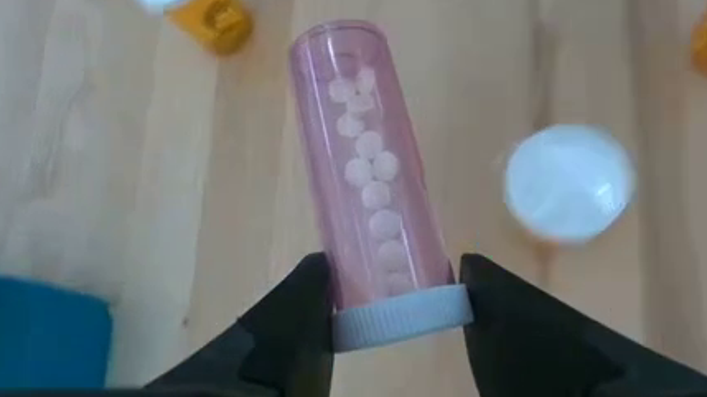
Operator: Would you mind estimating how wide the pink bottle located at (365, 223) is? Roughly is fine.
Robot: 2 cm
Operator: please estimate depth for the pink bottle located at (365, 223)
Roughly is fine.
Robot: About 10 cm.
